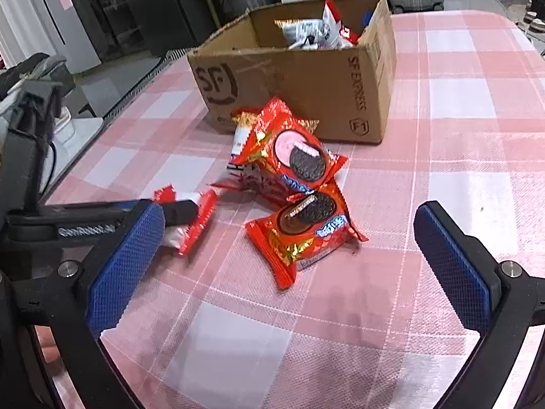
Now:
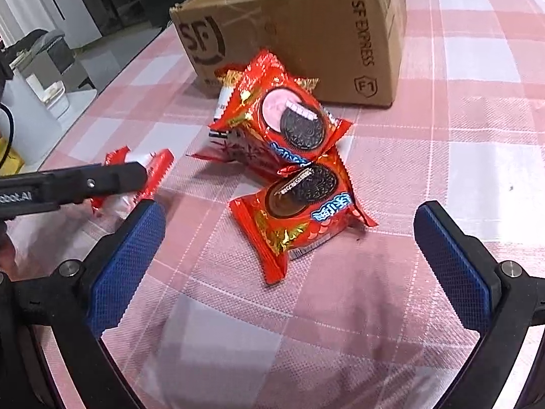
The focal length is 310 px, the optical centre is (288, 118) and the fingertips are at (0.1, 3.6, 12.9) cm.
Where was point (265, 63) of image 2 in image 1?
[276, 109]
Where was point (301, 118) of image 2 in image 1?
[306, 155]
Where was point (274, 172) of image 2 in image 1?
[283, 199]
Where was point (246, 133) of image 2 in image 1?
[261, 167]
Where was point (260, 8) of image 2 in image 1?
[270, 60]
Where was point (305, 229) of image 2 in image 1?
[311, 243]
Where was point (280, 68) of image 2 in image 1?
[289, 113]
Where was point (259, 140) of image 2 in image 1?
[272, 173]
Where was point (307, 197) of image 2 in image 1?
[312, 218]
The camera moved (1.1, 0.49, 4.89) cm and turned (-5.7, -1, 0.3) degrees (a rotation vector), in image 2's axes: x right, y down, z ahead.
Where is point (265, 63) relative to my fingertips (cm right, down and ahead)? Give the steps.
In image 1: (276, 109)
Lens distortion: small
Without the rotation = (276, 109) rotated by (5.7, 1, -0.3) degrees = (281, 78)
Shift in x = 281 - 265 = 16 px
Pixels from centre = 281 - 288 = -7 px
Depth = (focal length × move right - pixels from centre × move ahead) / shift = (310 × 1.1 - (-7) × 4.89) / 16 = (341 - (-34.23)) / 16 = 375.23 / 16 = 23.5 cm
Right of the camera = (x - centre x) × depth / focal length = (265 - 288) × 23.5 / 310 = -1.7 cm
Down from the camera = (y - centre y) × depth / focal length = (63 - 118) × 23.5 / 310 = -4.2 cm
Offset = (right, down, depth) - fingertips = (-1.7, -4.2, 23.5) - (0.1, 3.6, 12.9) = (-1.8, -7.8, 10.6) cm
Would the fingertips close on that exact spot? no
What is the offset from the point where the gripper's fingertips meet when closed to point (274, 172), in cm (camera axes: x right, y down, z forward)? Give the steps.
In image 1: (283, 199)
Lens distortion: small
Without the rotation = (283, 199) rotated by (5.7, 1, -0.3) degrees = (289, 167)
Shift in x = 289 - 274 = 15 px
Pixels from centre = 289 - 288 = 1 px
Depth = (focal length × move right - pixels from centre × move ahead) / shift = (310 × 1.1 - 1 × 4.89) / 15 = (341 - 4.89) / 15 = 336.11 / 15 = 22.4 cm
Right of the camera = (x - centre x) × depth / focal length = (274 - 288) × 22.4 / 310 = -1.0 cm
Down from the camera = (y - centre y) × depth / focal length = (172 - 118) × 22.4 / 310 = 3.9 cm
Offset = (right, down, depth) - fingertips = (-1.0, 3.9, 22.4) - (0.1, 3.6, 12.9) = (-1.1, 0.3, 9.5) cm
Would the fingertips close on that exact spot? no
